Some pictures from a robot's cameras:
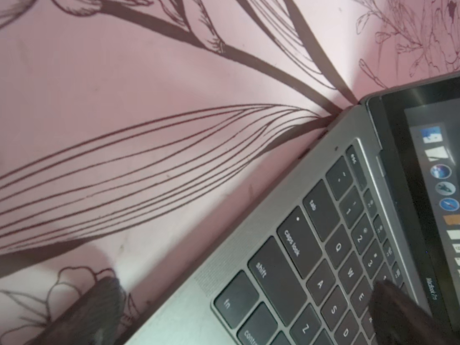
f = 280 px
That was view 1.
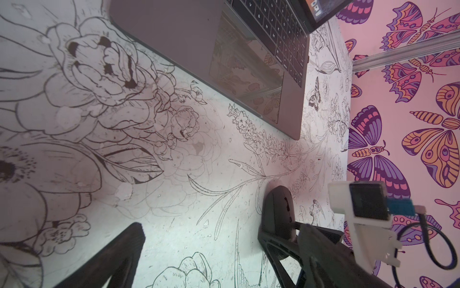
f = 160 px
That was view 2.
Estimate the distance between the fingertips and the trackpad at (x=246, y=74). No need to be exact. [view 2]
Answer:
167 millimeters
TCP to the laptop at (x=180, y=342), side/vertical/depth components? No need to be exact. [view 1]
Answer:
Left: 24 millimeters / down: 21 millimeters / back: 3 millimeters
